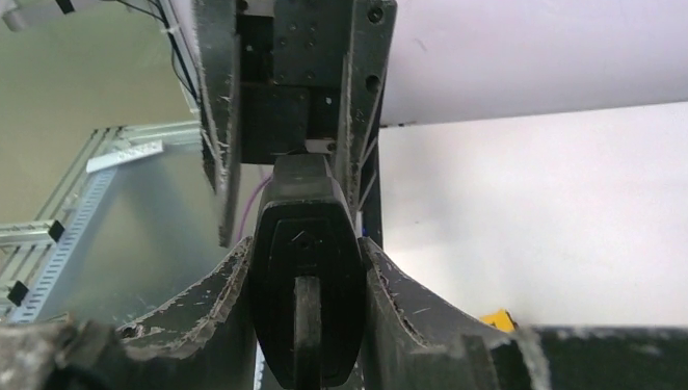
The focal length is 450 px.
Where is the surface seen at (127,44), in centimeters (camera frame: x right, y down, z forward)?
(-61.8, -43.0, 122.3)

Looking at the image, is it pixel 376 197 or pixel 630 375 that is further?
pixel 376 197

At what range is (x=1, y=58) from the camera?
1.335 m

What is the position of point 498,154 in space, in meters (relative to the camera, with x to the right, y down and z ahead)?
(0.242, -0.064, 0.725)

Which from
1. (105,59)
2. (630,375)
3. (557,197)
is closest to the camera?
(630,375)

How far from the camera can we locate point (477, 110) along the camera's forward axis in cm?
87.1

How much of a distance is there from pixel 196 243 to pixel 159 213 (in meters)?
0.110

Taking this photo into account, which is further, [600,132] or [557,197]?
[600,132]

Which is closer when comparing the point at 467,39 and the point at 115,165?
the point at 467,39

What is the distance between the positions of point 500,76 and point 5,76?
1501mm

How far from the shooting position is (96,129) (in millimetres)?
947

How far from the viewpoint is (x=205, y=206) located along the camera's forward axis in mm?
721

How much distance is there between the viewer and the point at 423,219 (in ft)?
2.124

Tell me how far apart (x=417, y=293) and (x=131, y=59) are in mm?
1377

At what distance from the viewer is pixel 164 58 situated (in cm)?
78.6

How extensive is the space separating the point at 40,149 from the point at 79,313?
123.8cm

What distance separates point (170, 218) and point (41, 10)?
371 millimetres

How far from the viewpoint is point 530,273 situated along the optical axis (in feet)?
1.857

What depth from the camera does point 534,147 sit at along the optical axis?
728 millimetres

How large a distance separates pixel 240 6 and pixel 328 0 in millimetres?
44

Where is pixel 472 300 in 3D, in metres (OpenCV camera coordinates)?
(0.152, 0.126, 0.549)

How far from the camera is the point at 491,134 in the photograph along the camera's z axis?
763mm

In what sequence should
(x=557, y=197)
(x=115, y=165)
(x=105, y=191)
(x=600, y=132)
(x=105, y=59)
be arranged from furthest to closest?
(x=105, y=59)
(x=115, y=165)
(x=105, y=191)
(x=600, y=132)
(x=557, y=197)
